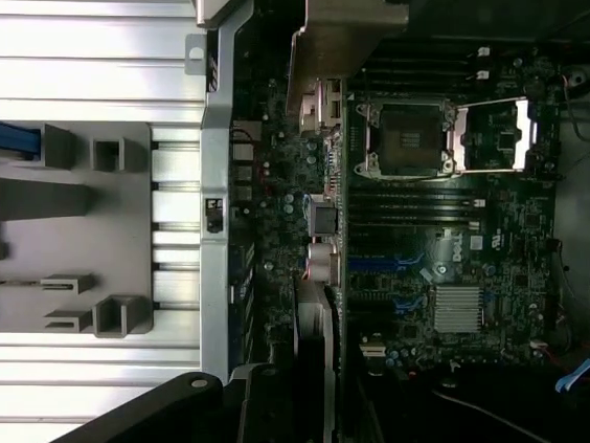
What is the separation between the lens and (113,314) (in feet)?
1.277

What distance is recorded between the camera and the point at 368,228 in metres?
0.389

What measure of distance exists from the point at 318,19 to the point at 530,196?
36.8 centimetres

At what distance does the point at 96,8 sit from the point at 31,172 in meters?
0.170

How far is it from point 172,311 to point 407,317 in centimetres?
23.2

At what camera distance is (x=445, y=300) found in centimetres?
39.2

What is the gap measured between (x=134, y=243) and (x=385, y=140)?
0.262m

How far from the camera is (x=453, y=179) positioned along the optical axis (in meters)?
0.389

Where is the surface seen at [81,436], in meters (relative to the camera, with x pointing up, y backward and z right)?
(-0.041, -0.078, -0.041)

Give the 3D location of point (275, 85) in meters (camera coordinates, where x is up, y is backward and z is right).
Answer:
(0.126, -0.382, -0.018)

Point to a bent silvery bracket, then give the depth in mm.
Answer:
(344, 28), 102 mm

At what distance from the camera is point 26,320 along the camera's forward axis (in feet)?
1.323

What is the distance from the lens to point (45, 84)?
397 millimetres

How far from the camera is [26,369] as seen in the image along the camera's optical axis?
0.414 m

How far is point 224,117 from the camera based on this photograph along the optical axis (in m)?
0.242

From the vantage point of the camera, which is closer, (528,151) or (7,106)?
(528,151)

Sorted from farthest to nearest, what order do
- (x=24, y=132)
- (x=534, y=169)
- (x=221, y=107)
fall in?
(x=534, y=169), (x=24, y=132), (x=221, y=107)

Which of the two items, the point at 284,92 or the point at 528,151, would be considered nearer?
the point at 528,151
